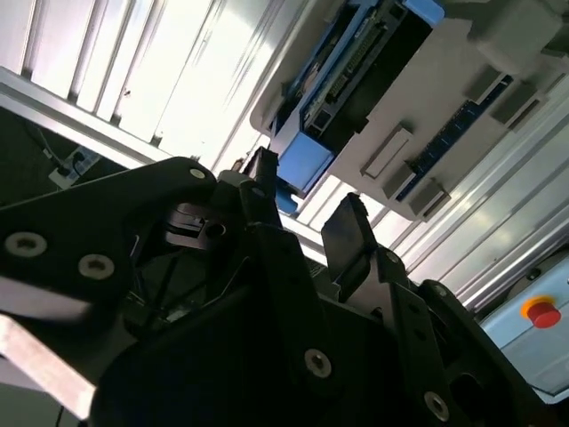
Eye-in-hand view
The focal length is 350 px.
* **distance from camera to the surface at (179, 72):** 31 centimetres
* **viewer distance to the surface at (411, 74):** 30 centimetres
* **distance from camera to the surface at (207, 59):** 30 centimetres
